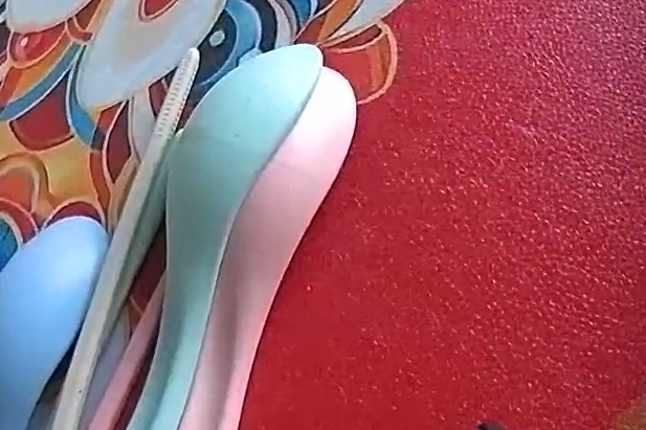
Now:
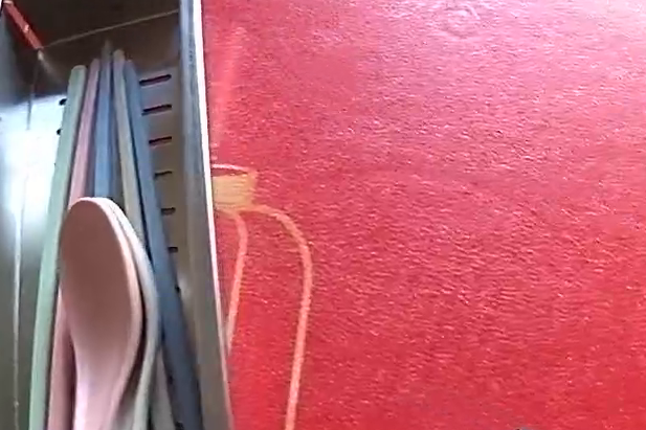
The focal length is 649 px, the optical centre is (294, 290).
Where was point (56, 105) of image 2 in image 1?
out of view
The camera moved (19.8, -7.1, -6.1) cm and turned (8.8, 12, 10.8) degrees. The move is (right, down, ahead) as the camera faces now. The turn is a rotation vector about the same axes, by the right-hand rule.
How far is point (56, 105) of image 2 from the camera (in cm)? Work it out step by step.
In image 1: out of view, so can't triangulate
Estimated depth ≈ 26.2 cm
